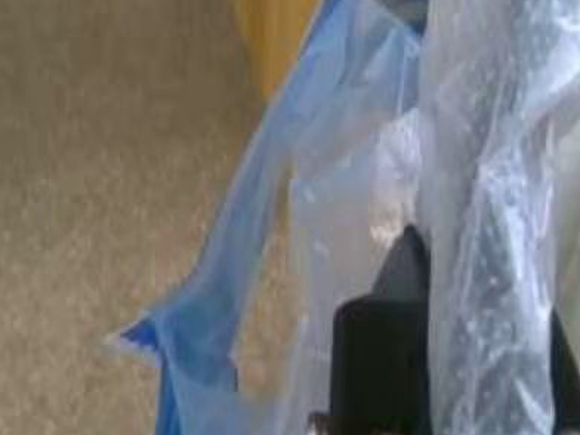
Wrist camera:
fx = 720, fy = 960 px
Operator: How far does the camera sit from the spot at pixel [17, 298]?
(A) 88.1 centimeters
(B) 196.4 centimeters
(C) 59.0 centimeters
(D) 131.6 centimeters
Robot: (C) 59.0 centimeters
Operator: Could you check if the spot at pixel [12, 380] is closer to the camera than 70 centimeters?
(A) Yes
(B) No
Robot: (A) Yes
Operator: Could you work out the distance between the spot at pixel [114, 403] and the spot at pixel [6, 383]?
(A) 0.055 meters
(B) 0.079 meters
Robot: (B) 0.079 meters
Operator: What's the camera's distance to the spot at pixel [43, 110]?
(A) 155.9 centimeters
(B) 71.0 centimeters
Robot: (B) 71.0 centimeters
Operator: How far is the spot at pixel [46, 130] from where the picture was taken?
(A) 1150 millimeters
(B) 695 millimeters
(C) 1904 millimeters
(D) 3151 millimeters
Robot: (B) 695 millimeters
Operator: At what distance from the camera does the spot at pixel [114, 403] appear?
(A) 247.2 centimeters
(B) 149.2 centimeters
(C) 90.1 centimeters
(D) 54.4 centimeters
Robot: (D) 54.4 centimeters
